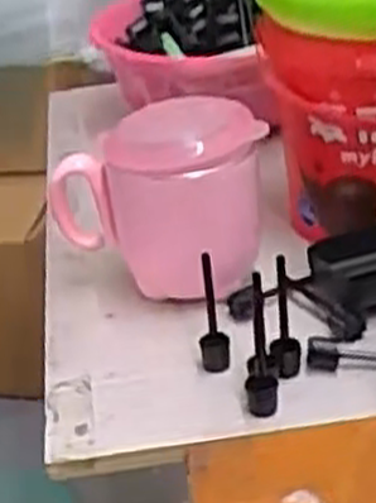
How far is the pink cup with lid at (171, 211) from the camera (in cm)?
54.0
